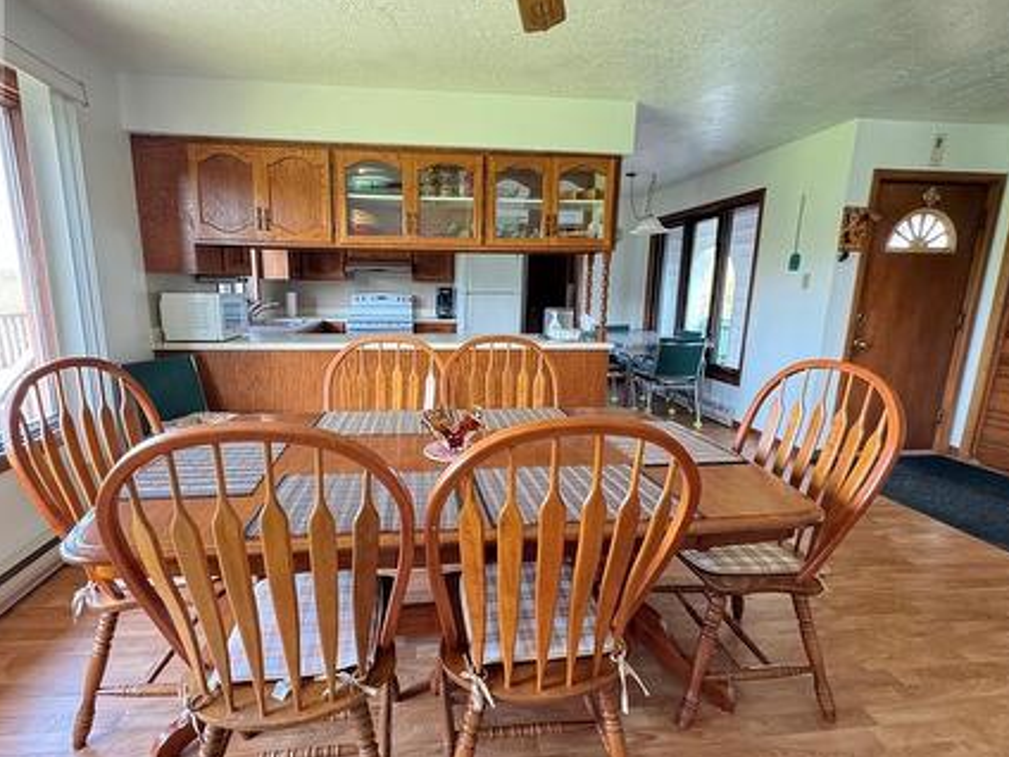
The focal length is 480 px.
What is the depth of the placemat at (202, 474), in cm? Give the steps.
Opposite edges: (137, 492), (284, 447)
True size ≈ 40.0 cm
Size in pixels = √((284 - 137)² + (492 - 447)²) = 154 px
Depth = focal length · true size / size in pixels = 480 · 40.0 / 154 = 124.7 cm
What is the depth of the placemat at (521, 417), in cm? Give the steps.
Opposite edges: (480, 418), (565, 416)
True size ≈ 31.0 cm
Size in pixels = √((565 - 480)² + (418 - 416)²) = 85 px
Depth = focal length · true size / size in pixels = 480 · 31.0 / 85 = 175.1 cm
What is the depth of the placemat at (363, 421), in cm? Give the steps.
Opposite edges: (316, 423), (422, 423)
True size ≈ 36.9 cm
Size in pixels = 422 - 316 = 106 px
Depth = focal length · true size / size in pixels = 480 · 36.9 / 106 = 167.1 cm
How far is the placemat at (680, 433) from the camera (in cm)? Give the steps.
Opposite edges: (613, 440), (743, 461)
True size ≈ 39.6 cm
Size in pixels = √((743 - 613)² + (461 - 440)²) = 132 px
Depth = focal length · true size / size in pixels = 480 · 39.6 / 132 = 144.0 cm
